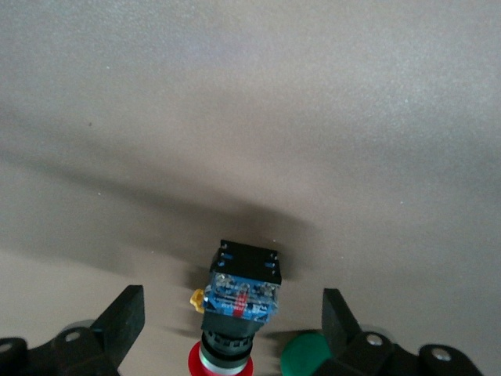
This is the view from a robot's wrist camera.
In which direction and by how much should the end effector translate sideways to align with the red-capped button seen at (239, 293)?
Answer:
0.4cm right.
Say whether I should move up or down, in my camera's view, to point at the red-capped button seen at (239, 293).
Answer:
Up.
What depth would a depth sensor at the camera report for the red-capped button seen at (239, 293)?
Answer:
14.6cm.
